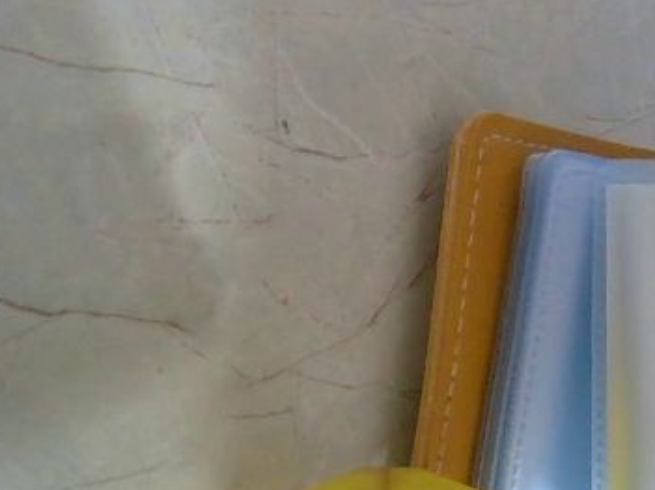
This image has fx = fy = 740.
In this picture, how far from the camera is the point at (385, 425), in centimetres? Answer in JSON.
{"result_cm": 10.5}

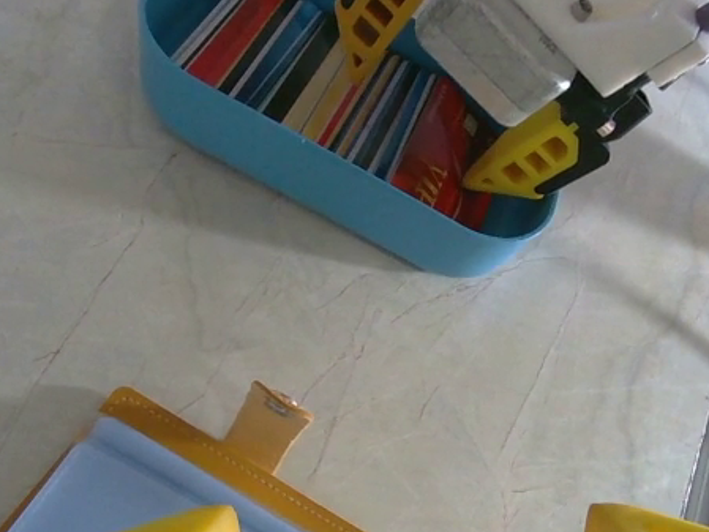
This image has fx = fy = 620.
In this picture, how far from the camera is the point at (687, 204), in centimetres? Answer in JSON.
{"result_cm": 37.4}

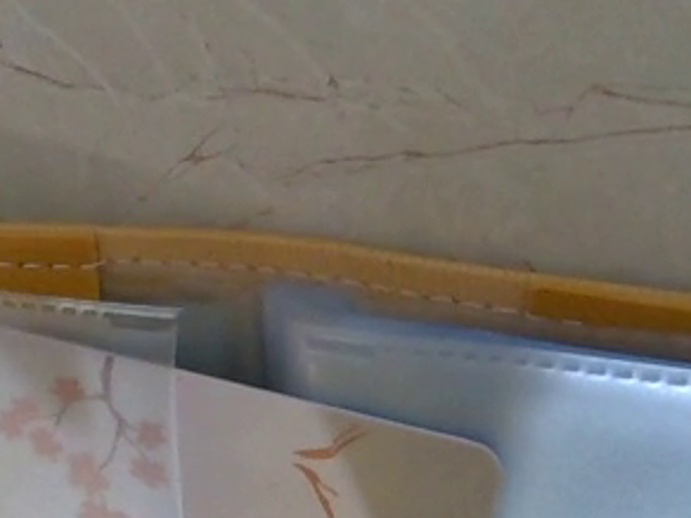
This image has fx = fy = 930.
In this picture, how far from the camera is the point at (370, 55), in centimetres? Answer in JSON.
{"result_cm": 8.5}

